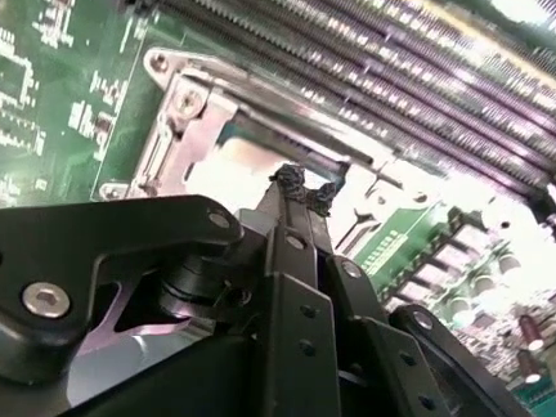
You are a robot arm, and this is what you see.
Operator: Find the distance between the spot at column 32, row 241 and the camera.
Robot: 3.1 inches.
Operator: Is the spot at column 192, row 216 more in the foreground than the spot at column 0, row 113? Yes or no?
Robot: Yes.
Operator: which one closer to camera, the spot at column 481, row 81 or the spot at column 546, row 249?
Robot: The spot at column 481, row 81.
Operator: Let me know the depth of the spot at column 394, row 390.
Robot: 3.2 inches.
